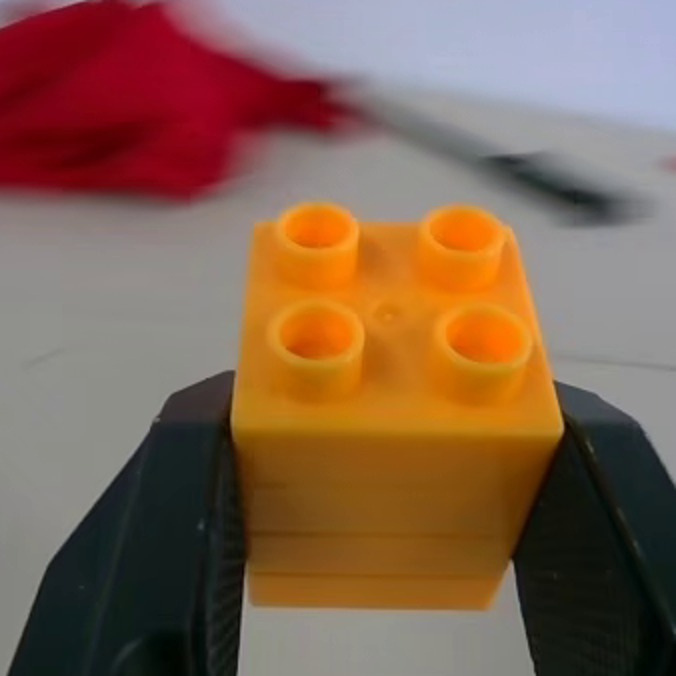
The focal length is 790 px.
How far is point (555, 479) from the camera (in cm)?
7.8
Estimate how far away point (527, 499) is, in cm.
8.1
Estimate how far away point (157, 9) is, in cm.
39.5
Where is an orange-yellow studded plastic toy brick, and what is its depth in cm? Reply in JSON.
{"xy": [395, 405], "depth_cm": 7.6}
